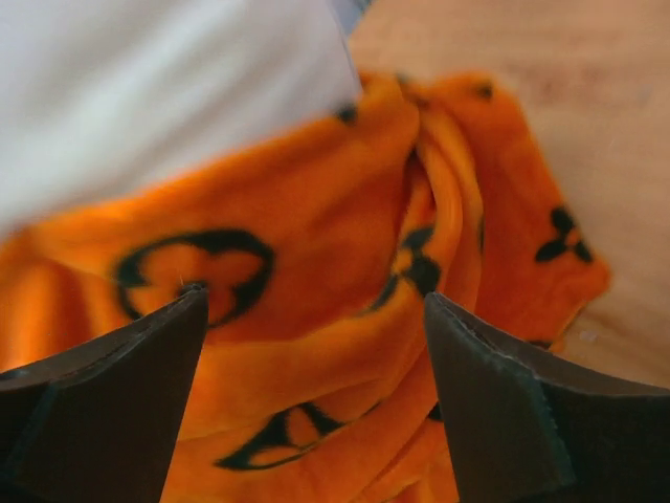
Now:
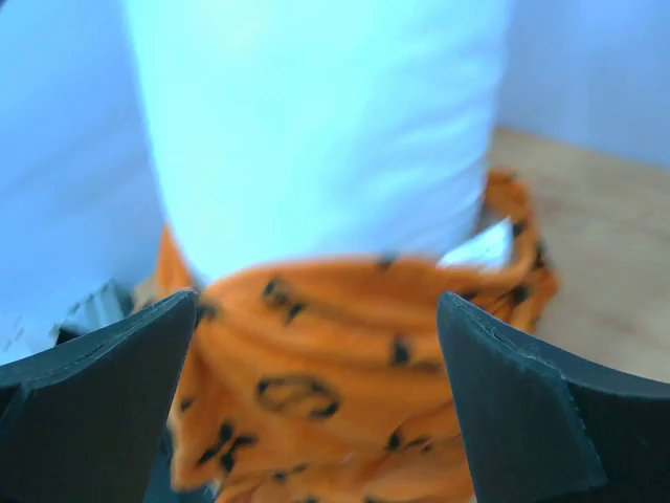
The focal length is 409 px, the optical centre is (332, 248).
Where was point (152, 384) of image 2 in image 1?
on the gripper
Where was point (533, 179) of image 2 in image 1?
[549, 67]
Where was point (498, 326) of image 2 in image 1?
on the gripper
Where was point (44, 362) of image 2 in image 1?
on the gripper
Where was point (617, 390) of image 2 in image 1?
on the gripper
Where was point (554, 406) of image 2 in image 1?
on the gripper
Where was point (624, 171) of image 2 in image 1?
out of view
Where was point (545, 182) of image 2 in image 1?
[568, 66]
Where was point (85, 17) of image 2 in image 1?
out of view
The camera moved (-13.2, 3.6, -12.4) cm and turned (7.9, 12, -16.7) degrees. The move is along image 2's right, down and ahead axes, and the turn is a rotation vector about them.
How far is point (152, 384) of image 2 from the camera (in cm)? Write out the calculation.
In image 1: it moves with the camera, so can't triangulate
Estimated depth ≈ 11.5 cm
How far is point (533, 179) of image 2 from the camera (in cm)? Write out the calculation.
In image 1: (549, 67)
Lens distortion: small
Corrected for the turn = (549, 67) rotated by (-7.9, -12, 16.7) degrees = (473, 192)
Parallax in x = 473 − 533 = -60 px
Pixels from centre = 473 − 332 = 141 px
Depth = (focal length × move right − pixels from centre × move ahead) / parallax = (409 × (-13.2) − 141 × (-12.4)) / (-60) = (-5398.8 − (-1748.4)) / (-60) = -3650.4 / (-60) = 60.8 cm
